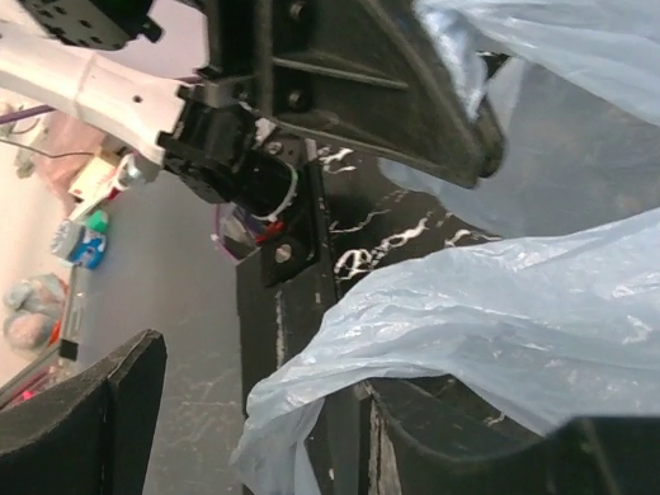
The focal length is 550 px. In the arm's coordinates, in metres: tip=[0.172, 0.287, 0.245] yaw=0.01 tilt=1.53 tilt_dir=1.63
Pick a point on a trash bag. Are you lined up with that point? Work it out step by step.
Trash bag: at (646, 98)
Where the gripper would land if it went straight down: (577, 491)
Offset right in the image: about 0.107 m
Offset up in the image: about 0.067 m
Image right, in the arm's axes = (cos(yaw), sin(yaw)) = (cos(0.01), sin(0.01)) = (1.000, 0.010)
Image up, in the arm's axes = (-sin(yaw), cos(yaw)) = (-0.010, 1.000)
Move = offset right * image right + offset up * image up = 0.107 * (1.000, 0.010) + 0.067 * (-0.010, 1.000) = (0.106, 0.068) m
New position = tip + move = (0.172, 0.287) + (0.106, 0.068) = (0.278, 0.355) m
Distance to move = sqrt(0.106^2 + 0.068^2) = 0.126 m
Lined up (within 0.02 m)? 0.126 >= 0.02, so no
